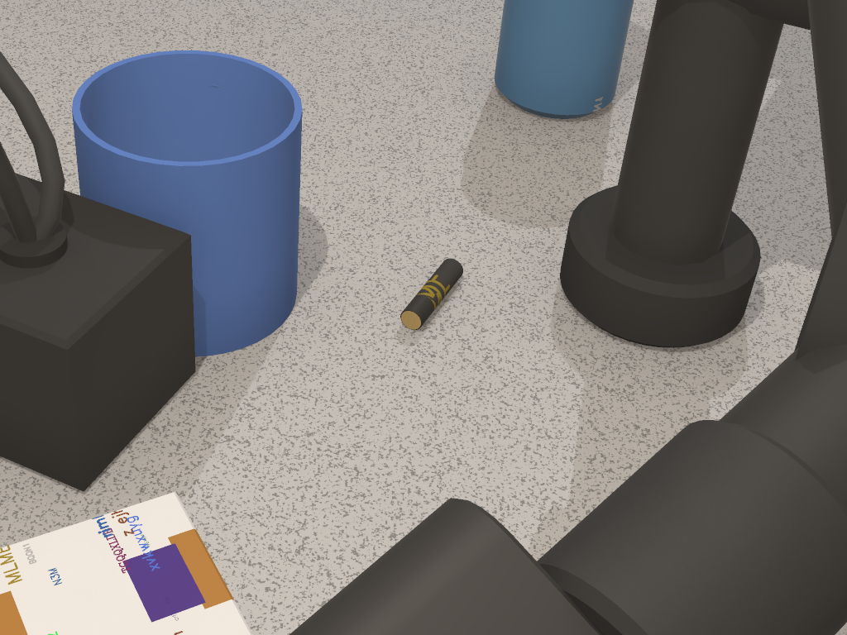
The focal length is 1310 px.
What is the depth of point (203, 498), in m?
0.48
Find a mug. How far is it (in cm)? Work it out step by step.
Pixel: (208, 196)
Edge pixels: (103, 203), (299, 203)
Size in pixels = 299 - 103 = 196 px
Actual size ≈ 7.8 cm
Depth = focal length · actual size / size in pixels = 1310 · 7.8 / 196 = 52.1 cm
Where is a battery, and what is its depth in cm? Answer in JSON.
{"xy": [432, 294], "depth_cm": 57.1}
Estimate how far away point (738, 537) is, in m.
0.29
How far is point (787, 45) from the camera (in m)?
0.81
